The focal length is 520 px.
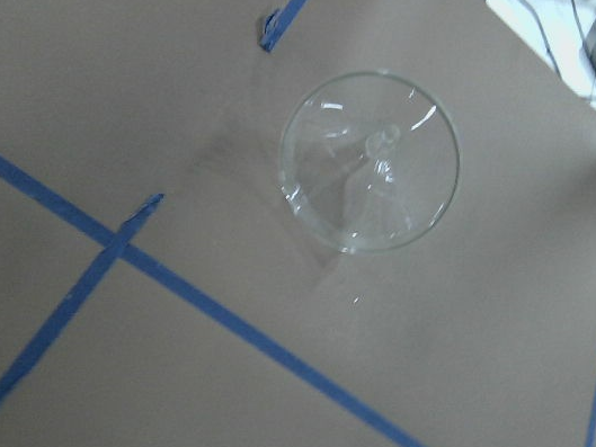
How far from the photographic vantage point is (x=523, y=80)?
20.22 inches

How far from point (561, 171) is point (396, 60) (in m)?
0.20

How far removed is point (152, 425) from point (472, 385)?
23.2cm

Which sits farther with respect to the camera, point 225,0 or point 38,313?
point 225,0

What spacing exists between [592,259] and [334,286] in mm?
288

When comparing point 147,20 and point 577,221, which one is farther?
point 577,221

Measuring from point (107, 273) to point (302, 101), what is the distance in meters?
0.18

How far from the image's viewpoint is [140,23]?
1.122ft

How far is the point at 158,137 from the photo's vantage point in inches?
12.81

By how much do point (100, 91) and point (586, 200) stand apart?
1.468ft

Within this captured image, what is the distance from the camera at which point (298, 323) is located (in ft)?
1.09

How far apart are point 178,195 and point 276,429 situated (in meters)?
0.15

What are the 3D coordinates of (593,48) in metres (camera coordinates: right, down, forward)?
(0.434, -0.257, 0.769)

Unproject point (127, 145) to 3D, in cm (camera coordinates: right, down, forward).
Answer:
(-10.2, -4.6, 31.5)

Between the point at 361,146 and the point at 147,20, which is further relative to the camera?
the point at 361,146

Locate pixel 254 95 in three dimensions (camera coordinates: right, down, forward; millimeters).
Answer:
(-31, -89, 366)

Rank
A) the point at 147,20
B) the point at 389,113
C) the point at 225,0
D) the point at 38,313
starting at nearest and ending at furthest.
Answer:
1. the point at 38,313
2. the point at 147,20
3. the point at 225,0
4. the point at 389,113

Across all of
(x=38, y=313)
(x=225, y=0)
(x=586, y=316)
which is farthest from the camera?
(x=586, y=316)

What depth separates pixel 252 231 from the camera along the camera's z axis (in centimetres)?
33.7

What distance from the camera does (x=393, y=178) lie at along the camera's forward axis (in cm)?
40.4

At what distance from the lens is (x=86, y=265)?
0.938 ft

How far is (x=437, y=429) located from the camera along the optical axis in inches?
14.18

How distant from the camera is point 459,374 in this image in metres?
0.38
